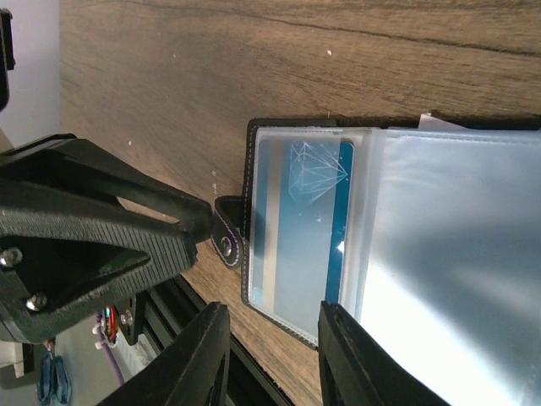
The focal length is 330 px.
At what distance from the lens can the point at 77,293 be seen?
0.423 ft

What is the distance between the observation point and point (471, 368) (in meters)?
0.097

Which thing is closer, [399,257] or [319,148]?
[399,257]

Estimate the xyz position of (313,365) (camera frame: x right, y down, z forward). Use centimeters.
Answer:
(2.2, 8.0, 16.0)

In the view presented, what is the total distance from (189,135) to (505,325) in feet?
0.644

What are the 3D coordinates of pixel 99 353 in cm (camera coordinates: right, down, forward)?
(-23.5, 20.8, 45.3)

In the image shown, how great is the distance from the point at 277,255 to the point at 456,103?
3.84 inches

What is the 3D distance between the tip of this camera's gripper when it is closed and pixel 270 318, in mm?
81

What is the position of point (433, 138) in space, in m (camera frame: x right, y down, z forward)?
(0.050, -0.020, 0.100)

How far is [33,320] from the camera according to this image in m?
0.128

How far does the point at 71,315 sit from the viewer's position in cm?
12.9

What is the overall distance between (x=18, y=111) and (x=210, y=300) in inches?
19.62

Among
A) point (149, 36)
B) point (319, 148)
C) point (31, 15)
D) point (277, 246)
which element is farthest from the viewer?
point (31, 15)

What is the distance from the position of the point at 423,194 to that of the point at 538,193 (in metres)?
0.029

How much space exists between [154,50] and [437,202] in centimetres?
23.6

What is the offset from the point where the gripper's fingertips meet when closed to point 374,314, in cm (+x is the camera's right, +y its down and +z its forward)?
(3.7, 0.7, 2.6)

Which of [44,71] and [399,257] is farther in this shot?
[44,71]

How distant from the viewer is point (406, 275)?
0.363ft

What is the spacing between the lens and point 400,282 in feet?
0.368

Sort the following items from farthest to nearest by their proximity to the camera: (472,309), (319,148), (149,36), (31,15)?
1. (31,15)
2. (149,36)
3. (319,148)
4. (472,309)

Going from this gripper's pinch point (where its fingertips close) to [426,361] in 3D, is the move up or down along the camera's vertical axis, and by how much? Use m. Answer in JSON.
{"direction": "down", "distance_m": 0.018}

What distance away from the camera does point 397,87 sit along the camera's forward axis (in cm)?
11.7

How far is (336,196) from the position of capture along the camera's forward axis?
0.132m

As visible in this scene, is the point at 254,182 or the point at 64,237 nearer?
the point at 64,237

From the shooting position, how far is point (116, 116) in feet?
1.060

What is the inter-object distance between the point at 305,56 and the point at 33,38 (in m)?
0.532

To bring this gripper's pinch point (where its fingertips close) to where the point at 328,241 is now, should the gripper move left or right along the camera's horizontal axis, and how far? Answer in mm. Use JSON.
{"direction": "right", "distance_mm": 23}
